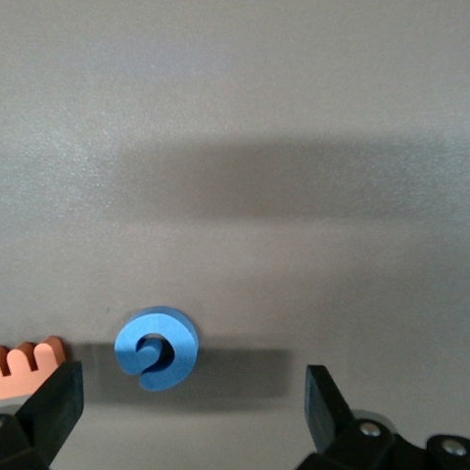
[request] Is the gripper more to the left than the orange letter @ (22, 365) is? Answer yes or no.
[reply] no
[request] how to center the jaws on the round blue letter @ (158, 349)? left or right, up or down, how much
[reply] left: 14 mm and up: 20 mm
